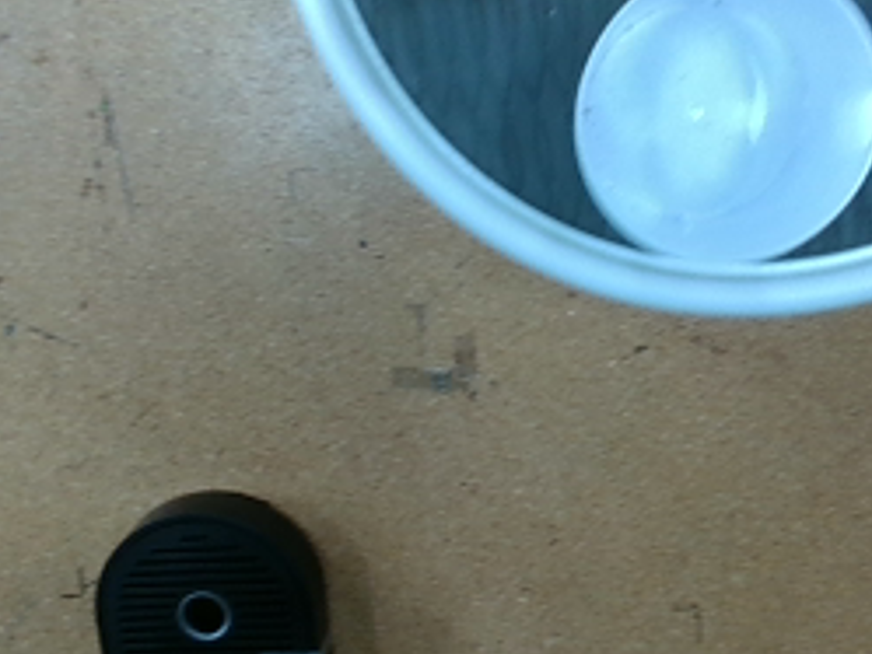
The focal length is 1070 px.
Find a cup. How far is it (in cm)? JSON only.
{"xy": [730, 106], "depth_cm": 32.4}
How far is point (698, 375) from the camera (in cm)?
54.3
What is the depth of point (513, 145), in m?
0.35
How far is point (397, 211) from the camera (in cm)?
53.5
